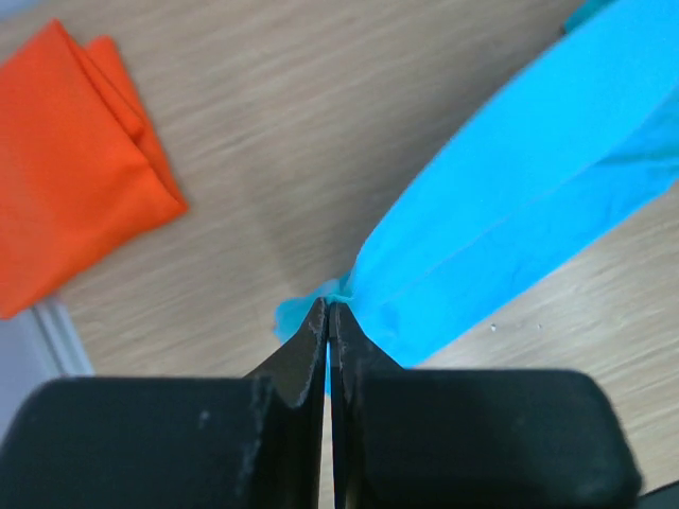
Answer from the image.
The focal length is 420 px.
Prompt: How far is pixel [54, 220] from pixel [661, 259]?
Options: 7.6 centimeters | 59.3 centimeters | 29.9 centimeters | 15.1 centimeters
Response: 59.3 centimeters

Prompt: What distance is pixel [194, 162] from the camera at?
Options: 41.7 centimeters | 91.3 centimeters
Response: 41.7 centimeters

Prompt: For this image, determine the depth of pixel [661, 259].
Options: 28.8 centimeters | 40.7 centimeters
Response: 40.7 centimeters

